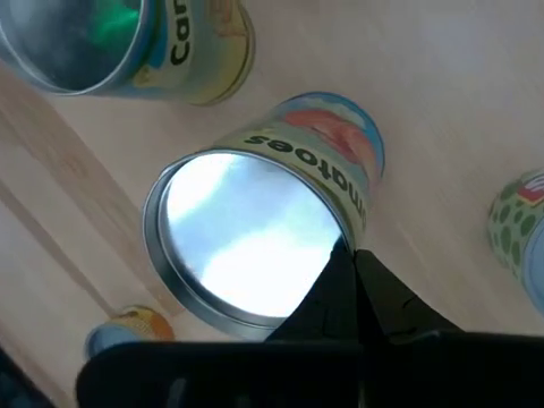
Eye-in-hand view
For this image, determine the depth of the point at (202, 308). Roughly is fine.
13 cm
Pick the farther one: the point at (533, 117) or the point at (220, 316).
The point at (533, 117)
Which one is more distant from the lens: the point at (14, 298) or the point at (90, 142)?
The point at (14, 298)
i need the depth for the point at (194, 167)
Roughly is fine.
12 cm
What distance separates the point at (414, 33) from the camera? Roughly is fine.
19 cm
